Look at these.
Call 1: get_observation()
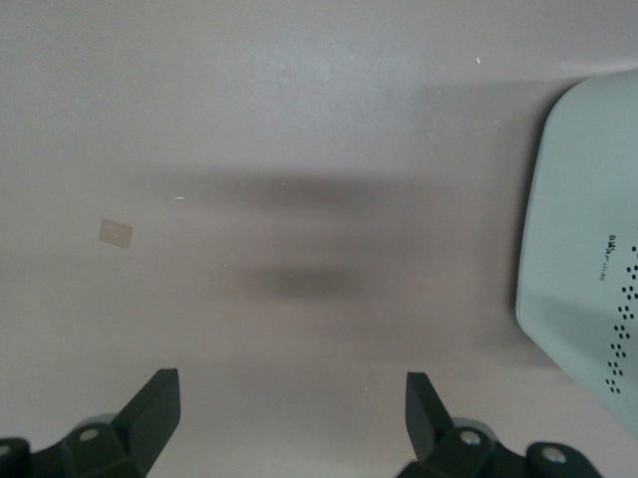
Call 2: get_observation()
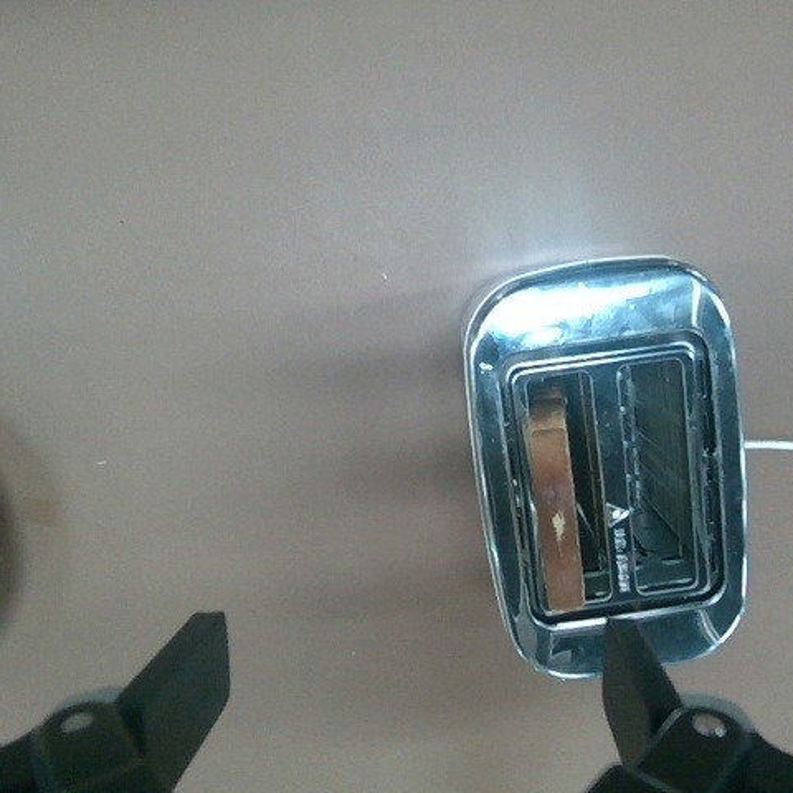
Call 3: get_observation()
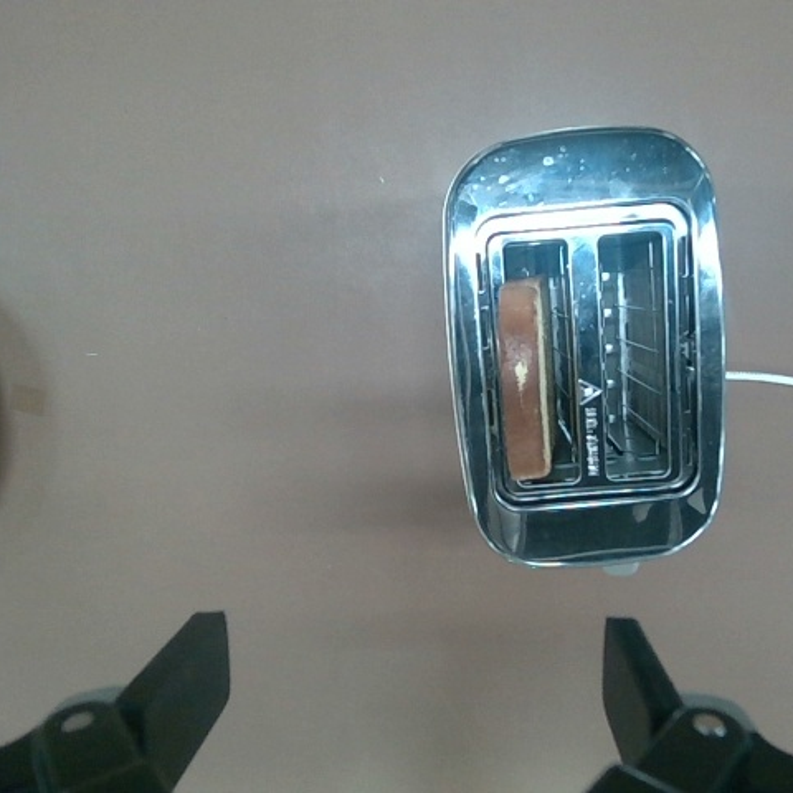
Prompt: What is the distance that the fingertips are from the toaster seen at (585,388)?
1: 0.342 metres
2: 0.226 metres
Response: 2

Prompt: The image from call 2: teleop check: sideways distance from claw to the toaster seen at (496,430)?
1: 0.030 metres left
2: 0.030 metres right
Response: 2

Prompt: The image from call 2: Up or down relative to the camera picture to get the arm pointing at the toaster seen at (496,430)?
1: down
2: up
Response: 2

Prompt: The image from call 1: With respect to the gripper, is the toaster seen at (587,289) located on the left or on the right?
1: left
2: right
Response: 2

